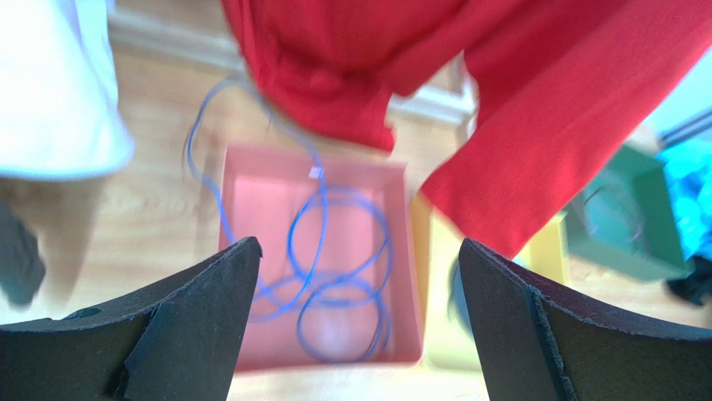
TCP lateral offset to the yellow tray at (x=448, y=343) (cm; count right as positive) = 9.7
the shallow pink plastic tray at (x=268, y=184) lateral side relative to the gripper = left
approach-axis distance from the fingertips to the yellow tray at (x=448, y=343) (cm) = 5.6
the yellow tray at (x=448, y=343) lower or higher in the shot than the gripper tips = lower
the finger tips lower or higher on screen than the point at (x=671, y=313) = higher
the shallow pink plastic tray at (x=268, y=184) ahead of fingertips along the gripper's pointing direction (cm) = 18.9
